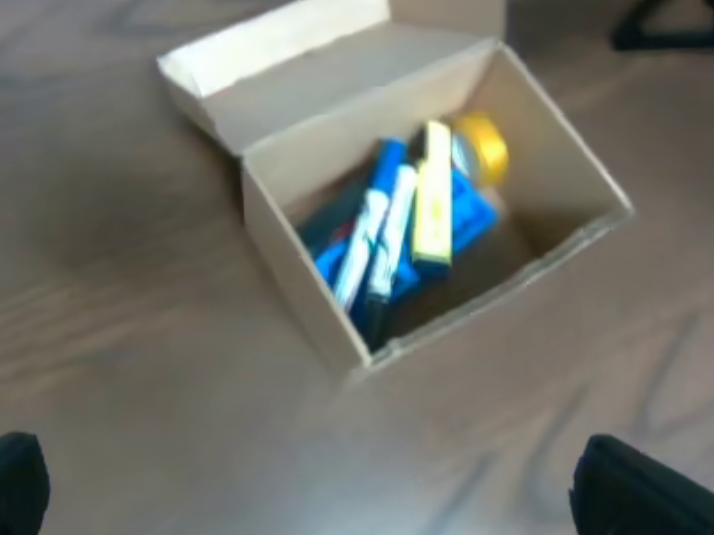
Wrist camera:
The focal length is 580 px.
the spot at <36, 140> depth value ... 16.0 inches
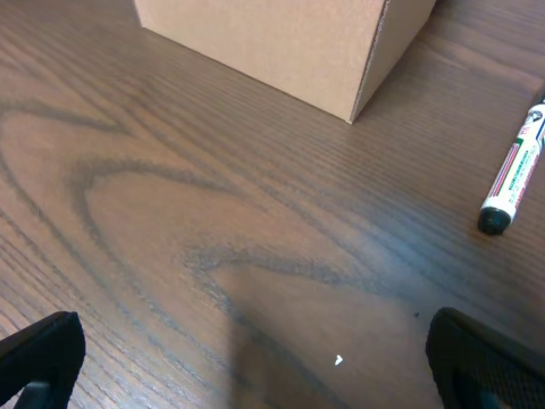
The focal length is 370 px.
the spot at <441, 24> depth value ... 11.7 inches
